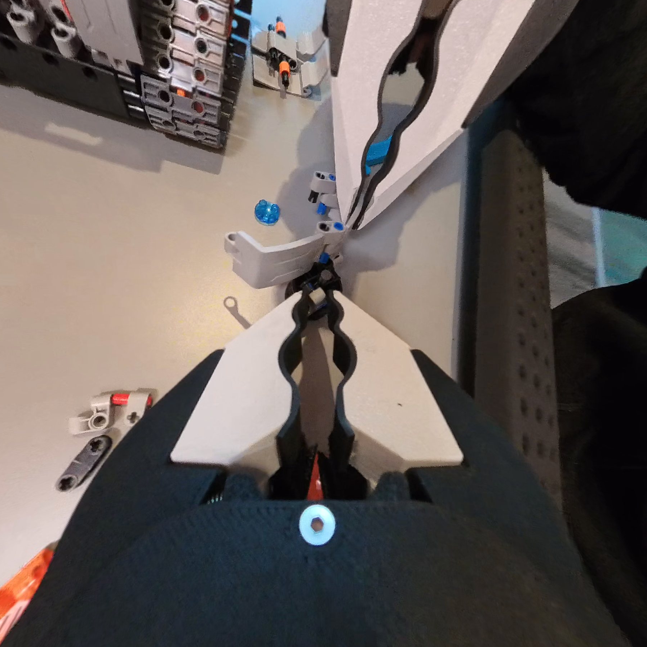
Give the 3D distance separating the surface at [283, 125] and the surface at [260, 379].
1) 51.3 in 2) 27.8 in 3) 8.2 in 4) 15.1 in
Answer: 3) 8.2 in
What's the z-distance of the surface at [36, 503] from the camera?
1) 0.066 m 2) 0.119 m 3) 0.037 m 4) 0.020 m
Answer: 2) 0.119 m
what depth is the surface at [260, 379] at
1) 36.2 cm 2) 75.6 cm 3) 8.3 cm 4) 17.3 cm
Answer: 3) 8.3 cm
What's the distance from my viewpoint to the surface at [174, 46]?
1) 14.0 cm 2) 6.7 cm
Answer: 1) 14.0 cm
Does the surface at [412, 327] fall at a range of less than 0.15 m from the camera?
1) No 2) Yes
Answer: 1) No
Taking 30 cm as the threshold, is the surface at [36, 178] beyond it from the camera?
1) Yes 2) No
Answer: 2) No
